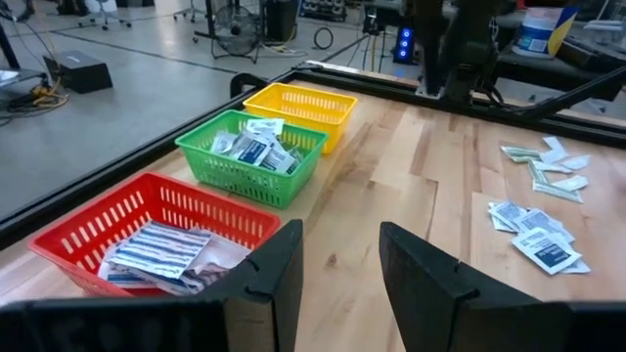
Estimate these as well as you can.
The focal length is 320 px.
Input: Horizontally in the frame, is the hand to the right or left of the red basket at <217, 216>?
Output: right
Input: Which direction in the image, down or up, should the green basket at <255, 155> be moved toward the red basket at <217, 216>?
Output: down
Input: Lateral alignment with the green basket at <255, 155>: which direction should the gripper move?
Output: left
